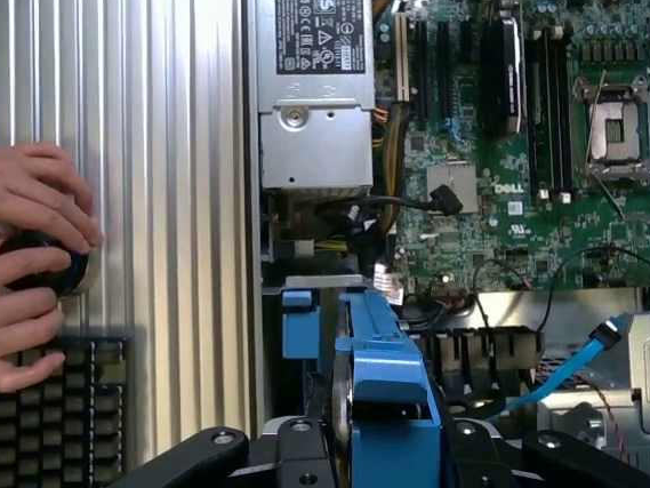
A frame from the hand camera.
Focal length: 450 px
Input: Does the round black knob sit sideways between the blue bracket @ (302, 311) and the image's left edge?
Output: Yes
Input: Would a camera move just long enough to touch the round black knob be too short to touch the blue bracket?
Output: No
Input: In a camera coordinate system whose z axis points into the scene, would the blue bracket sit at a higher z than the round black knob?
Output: No
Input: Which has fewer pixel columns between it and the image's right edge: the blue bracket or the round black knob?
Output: The blue bracket
